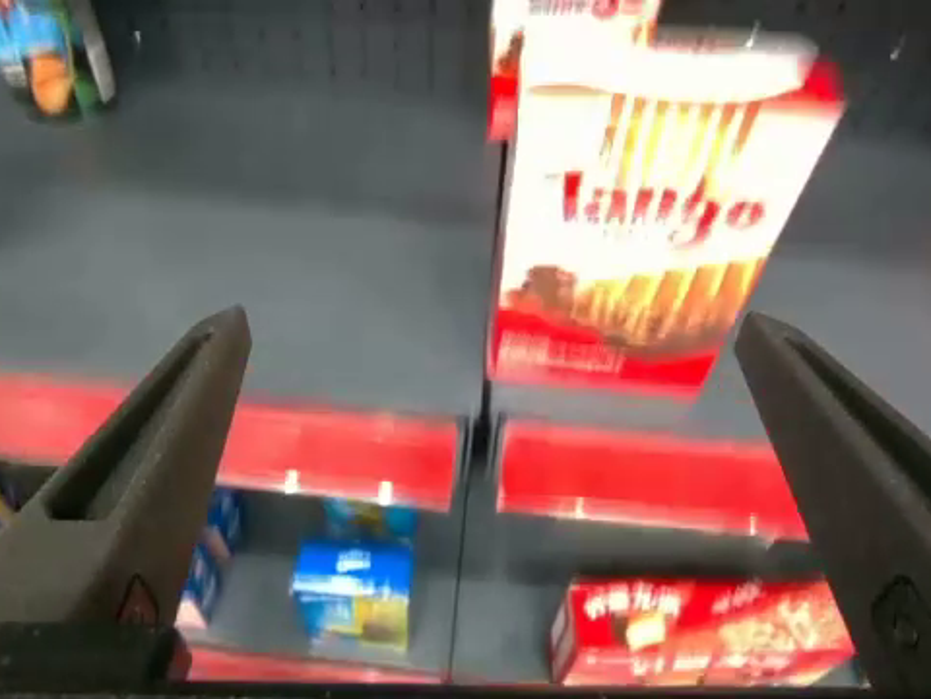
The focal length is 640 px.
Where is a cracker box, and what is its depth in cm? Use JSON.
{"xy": [674, 134], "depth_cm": 19.4}
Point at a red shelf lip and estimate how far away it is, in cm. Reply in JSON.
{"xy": [14, 416], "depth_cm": 29.1}
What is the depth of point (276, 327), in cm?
31.2
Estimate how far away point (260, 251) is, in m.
0.349
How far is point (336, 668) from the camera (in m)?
0.579
